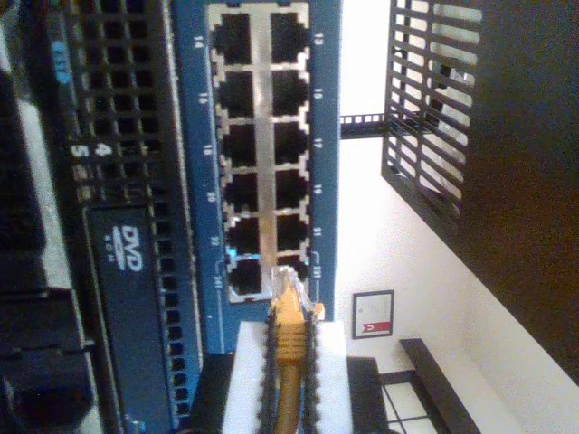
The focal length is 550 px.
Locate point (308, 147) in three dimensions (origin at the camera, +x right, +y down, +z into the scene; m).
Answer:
(0.004, -0.020, 0.162)

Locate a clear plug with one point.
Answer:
(289, 281)

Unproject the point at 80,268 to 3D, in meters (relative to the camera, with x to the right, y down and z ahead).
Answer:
(-0.058, 0.015, 0.150)

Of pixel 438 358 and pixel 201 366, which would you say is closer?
pixel 201 366

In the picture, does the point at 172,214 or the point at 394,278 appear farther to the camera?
the point at 394,278

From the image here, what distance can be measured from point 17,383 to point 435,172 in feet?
1.322

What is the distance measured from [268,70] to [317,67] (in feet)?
0.046

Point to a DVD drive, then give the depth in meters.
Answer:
[136,298], 0.156 meters

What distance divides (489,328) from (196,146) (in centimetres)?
408.2

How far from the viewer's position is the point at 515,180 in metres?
0.360

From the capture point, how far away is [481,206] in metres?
0.409

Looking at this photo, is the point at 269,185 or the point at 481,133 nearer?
the point at 269,185

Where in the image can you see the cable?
[289,361]

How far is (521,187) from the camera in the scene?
0.353 meters

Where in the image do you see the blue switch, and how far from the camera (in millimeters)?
(320, 136), 161 millimeters

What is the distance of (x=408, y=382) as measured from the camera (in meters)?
4.264

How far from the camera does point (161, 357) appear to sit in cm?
16.6

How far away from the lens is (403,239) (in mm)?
4060

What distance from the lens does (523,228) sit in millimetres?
355

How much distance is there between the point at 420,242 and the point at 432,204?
368.1 cm

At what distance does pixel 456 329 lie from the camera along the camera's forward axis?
14.984 ft
